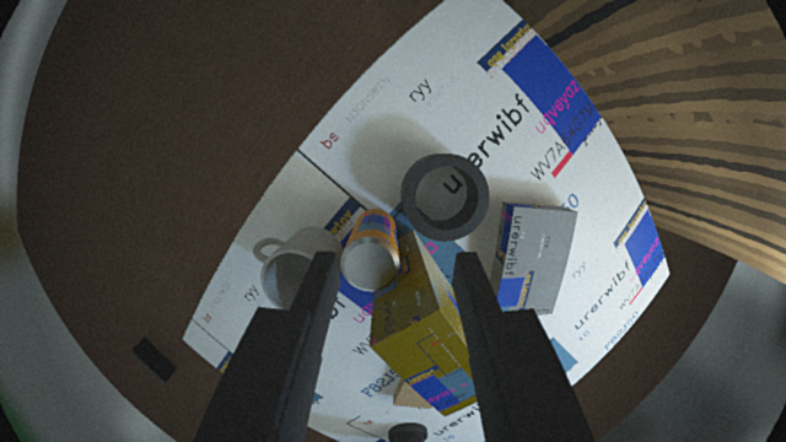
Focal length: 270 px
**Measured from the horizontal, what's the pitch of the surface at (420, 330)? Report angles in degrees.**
About 0 degrees.

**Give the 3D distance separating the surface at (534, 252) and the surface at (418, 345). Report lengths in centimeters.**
About 24.4 cm.

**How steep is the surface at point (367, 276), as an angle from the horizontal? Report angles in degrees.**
About 0 degrees.

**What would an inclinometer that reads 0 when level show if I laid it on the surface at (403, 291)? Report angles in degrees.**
About 90 degrees.

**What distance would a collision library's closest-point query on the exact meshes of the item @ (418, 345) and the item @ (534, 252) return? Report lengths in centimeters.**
About 5.3 cm.

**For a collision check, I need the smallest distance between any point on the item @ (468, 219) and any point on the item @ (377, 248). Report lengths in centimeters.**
About 1.9 cm.

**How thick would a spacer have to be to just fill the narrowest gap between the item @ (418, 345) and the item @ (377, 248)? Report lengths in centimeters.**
About 0.4 cm.

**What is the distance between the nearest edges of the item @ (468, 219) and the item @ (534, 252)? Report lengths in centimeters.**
About 4.0 cm.

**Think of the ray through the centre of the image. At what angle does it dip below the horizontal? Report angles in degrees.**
About 76 degrees.

